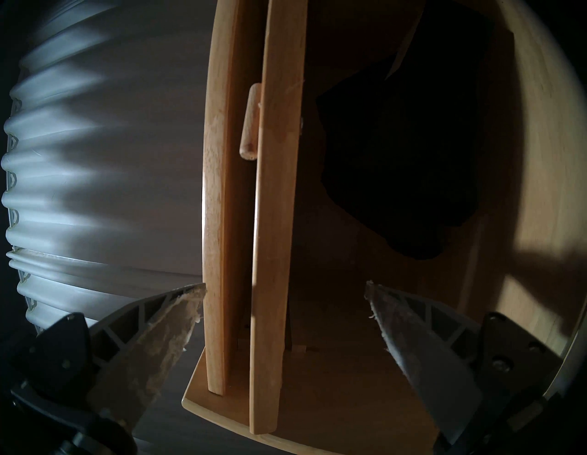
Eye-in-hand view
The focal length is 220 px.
How far does the spot at pixel (390, 418) lie from the point of view of this shot? Measure in meters. Number only.

0.138

Tell me: the door near (276, 203) or the spot at pixel (160, 125), which is nearer the camera?

door near (276, 203)

Work out which of the spot at pixel (129, 314) and the spot at pixel (209, 187) is closer to the camera.

spot at pixel (129, 314)

What margin of depth does the spot at pixel (480, 218) have over the peg knob near (249, 122)? Measure in meters. Number only.

0.062

How far into the scene is the spot at pixel (259, 160), counting from the camera? Measure in meters. Number only.

0.096

What's the spatial distance between the door near (276, 203) and the peg knob near (249, 122)? Measure in meters. Number only.

0.040

What's the as-the-crow-flies distance from the spot at pixel (259, 160) to the spot at pixel (480, 218)? Measure in meters. Number only.

0.182

